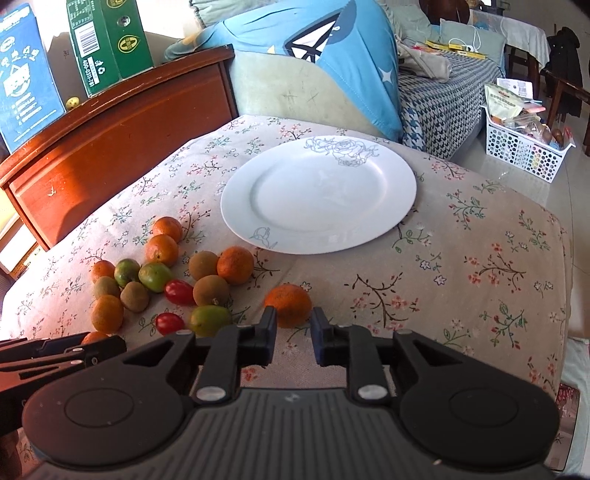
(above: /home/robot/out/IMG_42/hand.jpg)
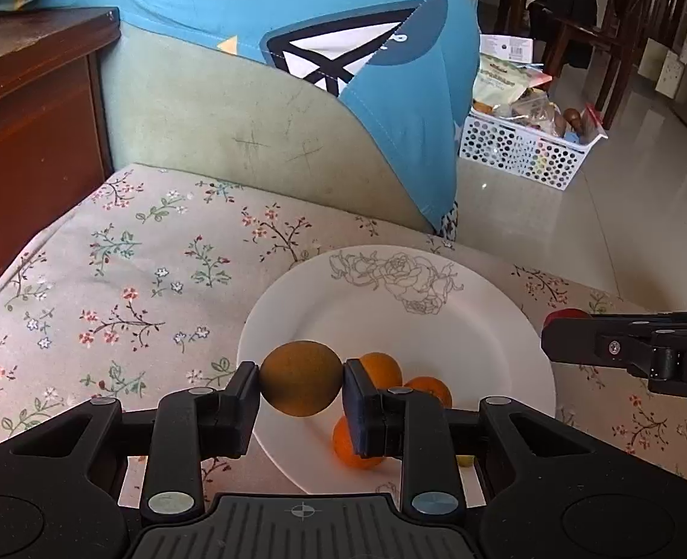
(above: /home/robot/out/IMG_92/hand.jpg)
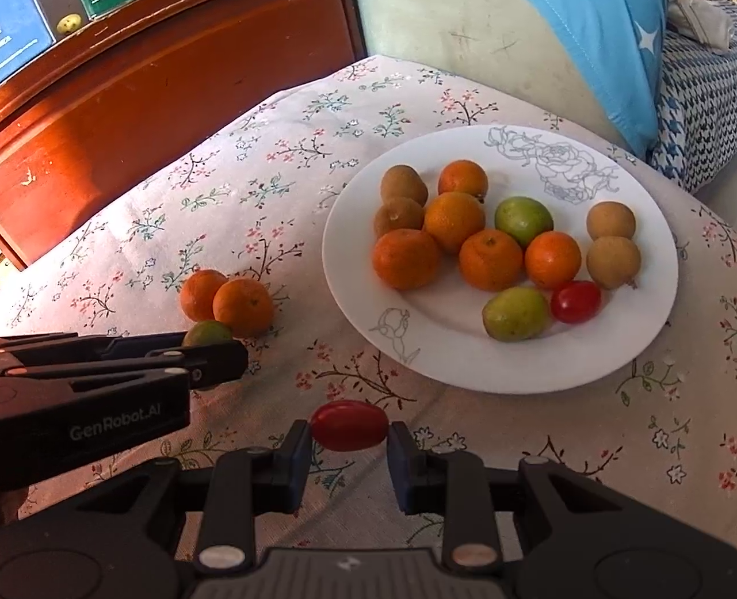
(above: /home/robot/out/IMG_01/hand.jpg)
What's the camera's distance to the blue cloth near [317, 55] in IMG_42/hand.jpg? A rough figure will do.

The distance between the camera and the blue cloth near [317, 55] in IMG_42/hand.jpg comes out to 314 mm.

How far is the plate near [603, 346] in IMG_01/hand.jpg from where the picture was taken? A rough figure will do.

Along the camera's viewing axis, the plate near [603, 346] in IMG_01/hand.jpg is 174 mm out.

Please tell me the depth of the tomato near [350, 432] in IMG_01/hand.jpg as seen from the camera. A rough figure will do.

The camera sees the tomato near [350, 432] in IMG_01/hand.jpg at a depth of 133 mm.

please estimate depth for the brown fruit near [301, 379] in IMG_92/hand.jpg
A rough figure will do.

The brown fruit near [301, 379] in IMG_92/hand.jpg is at a depth of 139 mm.

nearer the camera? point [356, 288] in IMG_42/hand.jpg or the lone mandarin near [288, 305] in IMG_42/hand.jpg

When point [356, 288] in IMG_42/hand.jpg and the lone mandarin near [288, 305] in IMG_42/hand.jpg are compared by distance to the camera, the closer is the lone mandarin near [288, 305] in IMG_42/hand.jpg.

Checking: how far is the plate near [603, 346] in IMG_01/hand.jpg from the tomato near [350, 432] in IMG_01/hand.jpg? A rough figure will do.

The tomato near [350, 432] in IMG_01/hand.jpg lies at a distance from the plate near [603, 346] in IMG_01/hand.jpg of about 122 mm.

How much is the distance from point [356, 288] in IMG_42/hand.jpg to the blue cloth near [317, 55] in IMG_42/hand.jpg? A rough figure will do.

distance from point [356, 288] in IMG_42/hand.jpg to the blue cloth near [317, 55] in IMG_42/hand.jpg is roughly 319 mm

